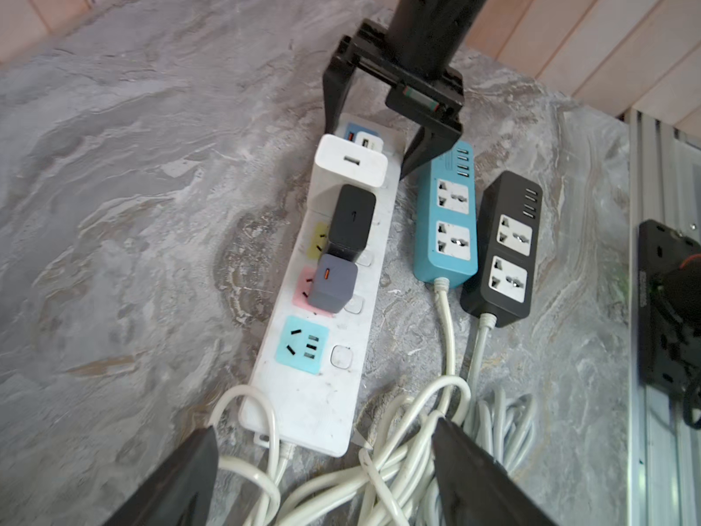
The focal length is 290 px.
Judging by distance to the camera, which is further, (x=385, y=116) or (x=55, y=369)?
(x=385, y=116)

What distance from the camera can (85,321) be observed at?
21.5 centimetres

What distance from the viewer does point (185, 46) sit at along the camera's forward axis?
356mm

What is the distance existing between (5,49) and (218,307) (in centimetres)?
39.6

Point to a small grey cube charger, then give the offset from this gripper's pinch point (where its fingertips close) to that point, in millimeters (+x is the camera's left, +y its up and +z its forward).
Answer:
(332, 284), offset (5, 38, 112)

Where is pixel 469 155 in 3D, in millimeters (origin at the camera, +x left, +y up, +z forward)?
(-129, 111, 342)

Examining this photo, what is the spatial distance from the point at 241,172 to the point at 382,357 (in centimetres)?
22.3

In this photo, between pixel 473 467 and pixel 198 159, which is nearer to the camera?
pixel 473 467

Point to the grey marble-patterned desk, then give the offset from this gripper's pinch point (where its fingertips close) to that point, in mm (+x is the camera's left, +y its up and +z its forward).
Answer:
[93, 228], offset (222, 82, 150)

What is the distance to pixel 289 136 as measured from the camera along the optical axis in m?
0.336

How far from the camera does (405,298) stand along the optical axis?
28.9cm

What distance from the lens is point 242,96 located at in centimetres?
34.4

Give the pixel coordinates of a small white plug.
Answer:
(369, 142)

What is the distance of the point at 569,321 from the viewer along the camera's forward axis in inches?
12.69

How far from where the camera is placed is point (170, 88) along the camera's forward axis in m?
0.325

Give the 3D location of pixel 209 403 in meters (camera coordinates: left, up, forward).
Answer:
(0.109, -0.101, 0.215)

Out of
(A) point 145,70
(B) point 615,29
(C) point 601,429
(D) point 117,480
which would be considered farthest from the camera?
(B) point 615,29

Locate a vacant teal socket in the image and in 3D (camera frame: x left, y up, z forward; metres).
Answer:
[302, 346], at (0.037, -0.058, 0.218)

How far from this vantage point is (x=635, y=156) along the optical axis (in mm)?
460

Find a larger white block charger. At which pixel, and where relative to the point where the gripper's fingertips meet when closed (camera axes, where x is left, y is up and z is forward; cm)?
[351,166], offset (-0.8, 11.9, 12.9)

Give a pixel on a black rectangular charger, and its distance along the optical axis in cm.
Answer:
(351, 218), 21.4 cm

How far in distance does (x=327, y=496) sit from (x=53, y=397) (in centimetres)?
20.7

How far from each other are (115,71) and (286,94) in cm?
19.4
